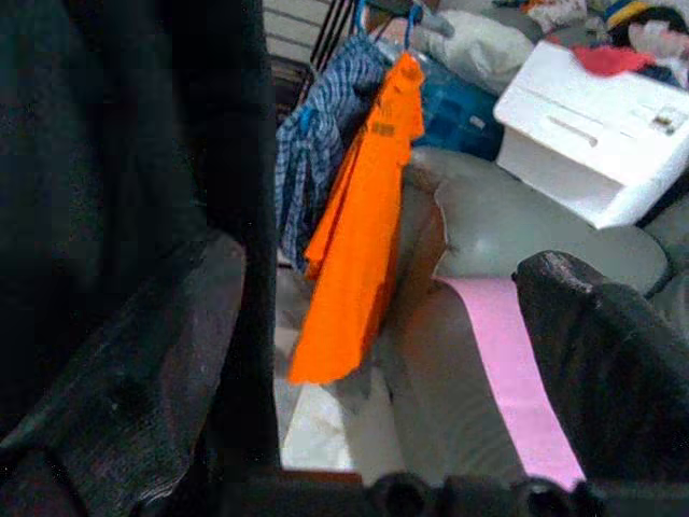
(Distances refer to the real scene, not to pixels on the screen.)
How far off is pixel (549, 176) from pixel (553, 179)?
roughly 0.011 m

Let me know how far beyond pixel (185, 325) pixel (369, 317) sits along the viewing direction.
roughly 0.877 m

Tell me the distance between the camera and pixel (553, 179).
roughly 0.916 m

What's the length of the vector from pixel (451, 27) to pixel (185, 325)?
roughly 0.757 m

